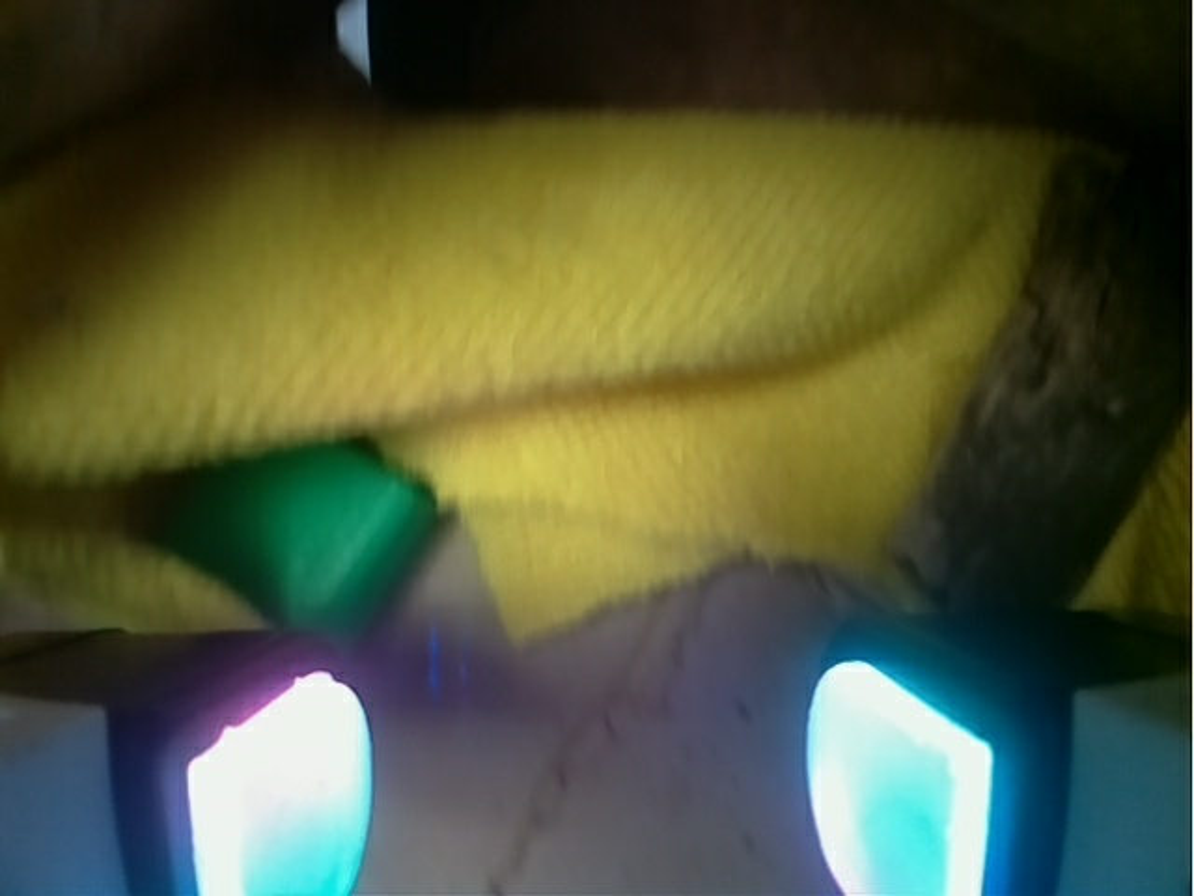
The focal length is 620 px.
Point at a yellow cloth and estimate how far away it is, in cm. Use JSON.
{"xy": [665, 344], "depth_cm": 6.3}
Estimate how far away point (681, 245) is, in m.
0.063
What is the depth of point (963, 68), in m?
0.076
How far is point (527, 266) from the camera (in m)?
0.060
